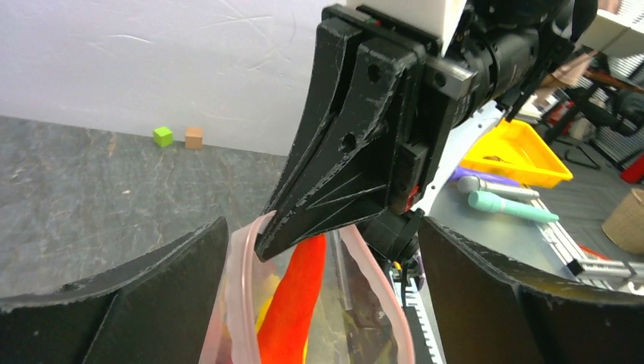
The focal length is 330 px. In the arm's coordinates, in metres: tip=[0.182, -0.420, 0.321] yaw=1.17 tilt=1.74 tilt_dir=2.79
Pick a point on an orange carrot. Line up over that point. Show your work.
Orange carrot: at (289, 301)
Spot straight below the gripper: (289, 321)
Offset right in the picture ≈ -0.002 m
Offset up in the picture ≈ 0.009 m
Picture right, in the arm's axes = (cos(yaw), sin(yaw)) = (cos(1.17), sin(1.17)) = (0.390, 0.921)
Picture up, in the arm's axes = (-sin(yaw), cos(yaw)) = (-0.921, 0.390)
Move = offset right × picture right + offset up × picture up = -0.002 × (0.390, 0.921) + 0.009 × (-0.921, 0.390) = (-0.009, 0.002) m
New position = tip + move = (0.182, -0.420) + (-0.009, 0.002) = (0.173, -0.418) m
Distance to move = √((-0.009)² + 0.002²) = 0.009 m
Already lined up (within 0.02 m)? 0.009 < 0.02, so yes
